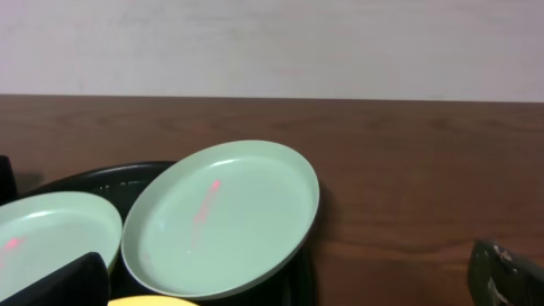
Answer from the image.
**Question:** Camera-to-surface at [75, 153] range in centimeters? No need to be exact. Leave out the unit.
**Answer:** 52

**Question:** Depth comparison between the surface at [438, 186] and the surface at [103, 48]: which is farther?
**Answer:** surface at [103, 48]

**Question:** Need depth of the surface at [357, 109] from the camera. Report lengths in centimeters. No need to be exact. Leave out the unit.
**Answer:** 56

